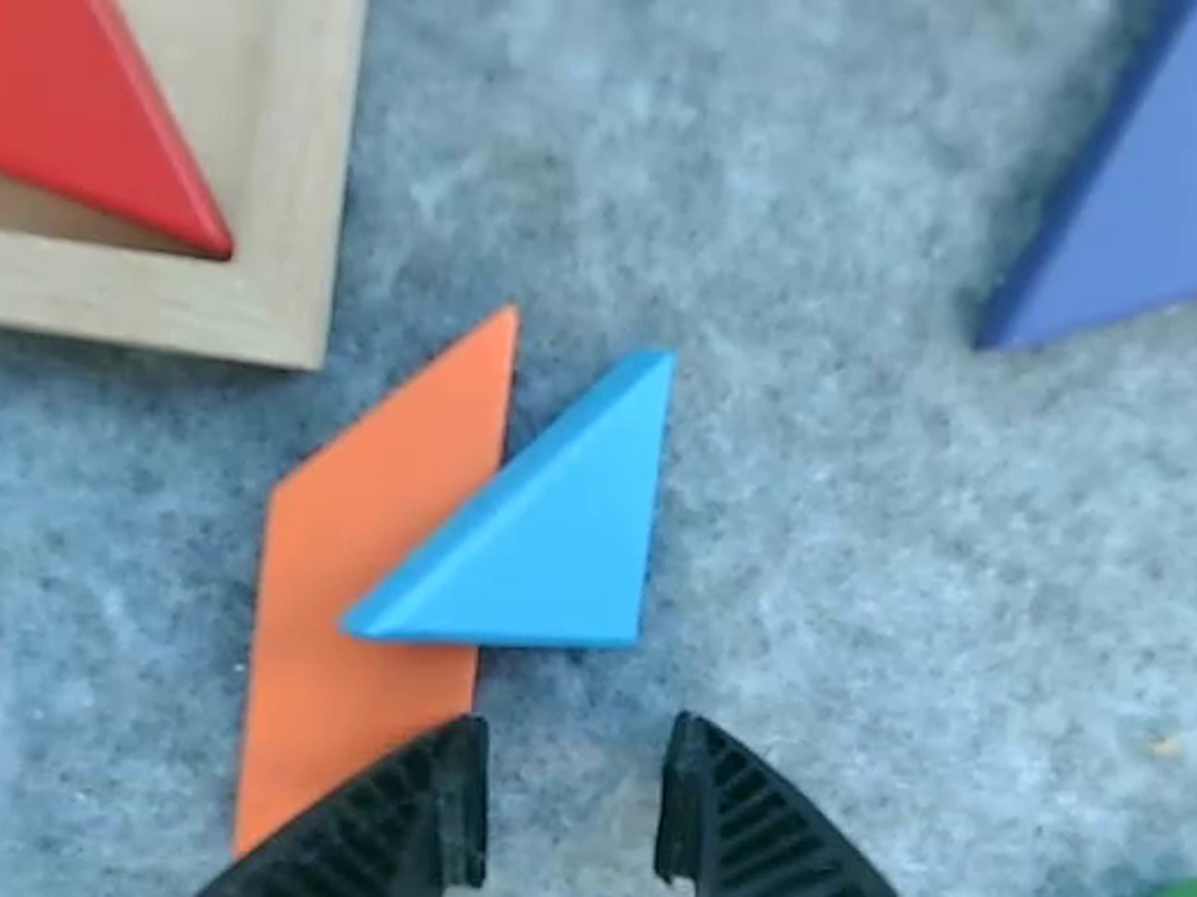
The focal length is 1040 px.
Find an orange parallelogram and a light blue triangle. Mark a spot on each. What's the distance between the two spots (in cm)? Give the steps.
Orange parallelogram: at (324, 567), depth ~ 11.6 cm
Light blue triangle: at (539, 532), depth ~ 11.0 cm
Difference in the image plane ~ 2.4 cm
Depth difference = 11.6 - 11.0 = 0.6 cm
Distance = sqrt(difference in the image plane**2 + depth difference**2) = sqrt(2.4**2 + 0.6**2) = 2.5 cm
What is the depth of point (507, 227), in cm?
12.0
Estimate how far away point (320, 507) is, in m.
0.116
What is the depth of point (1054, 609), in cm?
12.9
